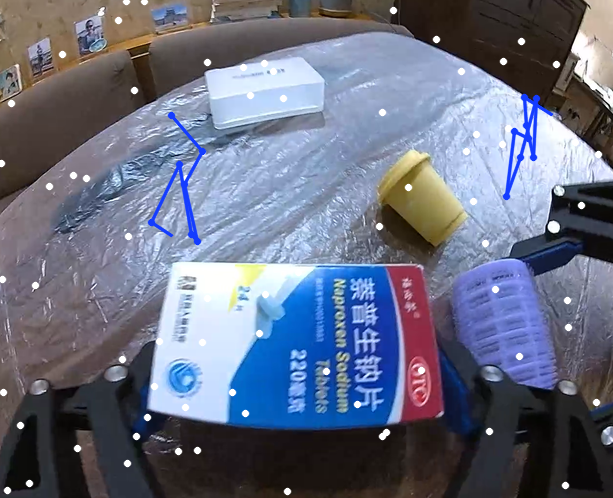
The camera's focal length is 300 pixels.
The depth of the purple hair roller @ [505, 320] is 9 cm.
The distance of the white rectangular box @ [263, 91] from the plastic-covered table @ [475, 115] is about 19 cm.
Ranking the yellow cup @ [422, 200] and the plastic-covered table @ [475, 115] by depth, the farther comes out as the plastic-covered table.
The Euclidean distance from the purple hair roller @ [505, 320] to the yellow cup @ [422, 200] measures 7 cm.
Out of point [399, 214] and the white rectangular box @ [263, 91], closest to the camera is point [399, 214].
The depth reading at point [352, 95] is 22 cm.
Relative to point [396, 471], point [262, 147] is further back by 9 cm.
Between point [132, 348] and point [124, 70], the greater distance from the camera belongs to point [124, 70].
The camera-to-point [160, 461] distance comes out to 8 cm.
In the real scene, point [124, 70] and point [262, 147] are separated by 90 cm, point to point.
